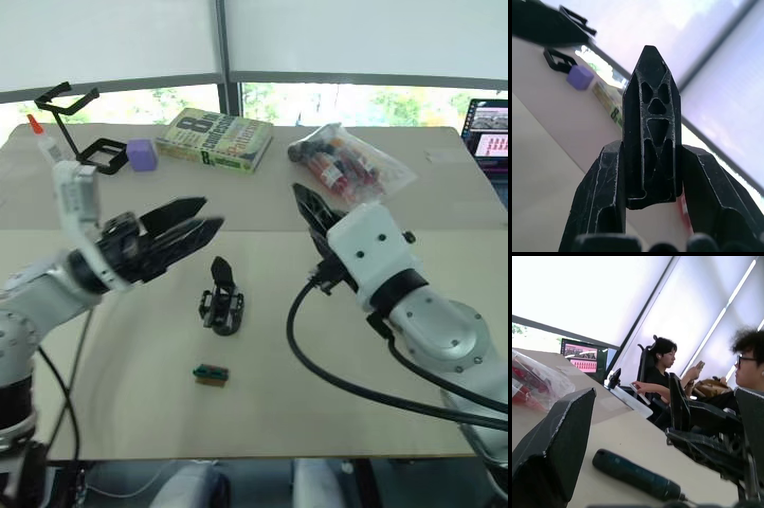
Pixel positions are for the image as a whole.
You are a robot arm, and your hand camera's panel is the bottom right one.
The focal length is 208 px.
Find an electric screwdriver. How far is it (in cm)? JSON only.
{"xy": [634, 476], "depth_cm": 37.1}
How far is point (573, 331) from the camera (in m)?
1.09
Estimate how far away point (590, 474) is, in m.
0.36
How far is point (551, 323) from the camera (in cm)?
96.9
